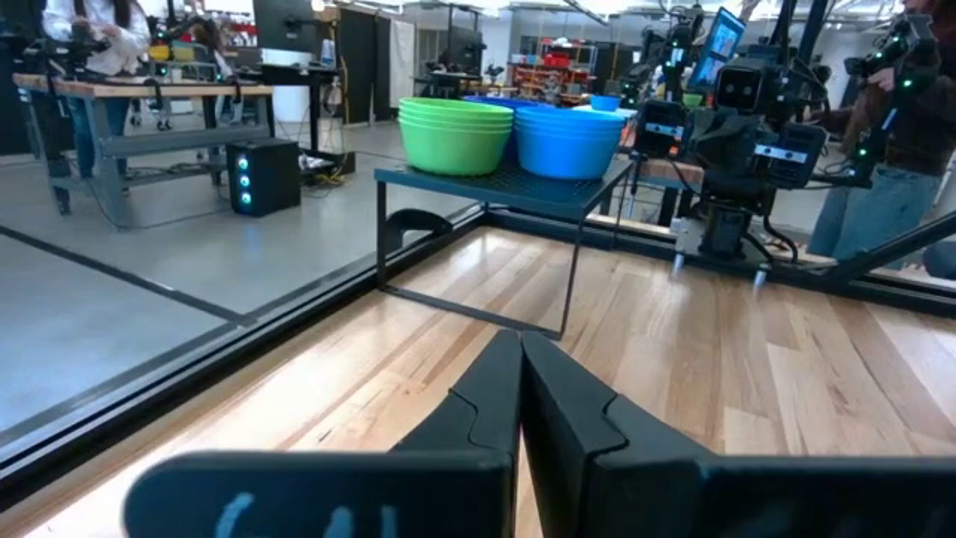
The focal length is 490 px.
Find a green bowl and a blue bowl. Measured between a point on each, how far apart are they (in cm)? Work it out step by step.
Green bowl: pixel (453, 151), depth ≈ 47.1 cm
Blue bowl: pixel (559, 157), depth ≈ 49.9 cm
Offset across the image ≈ 10.8 cm
Depth offset = 49.9 − 47.1 = 2.8 cm
Straight-line distance = √(offset across the image² + depth offset²) = √(10.8² + 2.8²) = 11.2 cm
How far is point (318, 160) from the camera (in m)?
3.938
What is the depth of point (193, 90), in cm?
244.8
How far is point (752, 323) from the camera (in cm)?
54.2
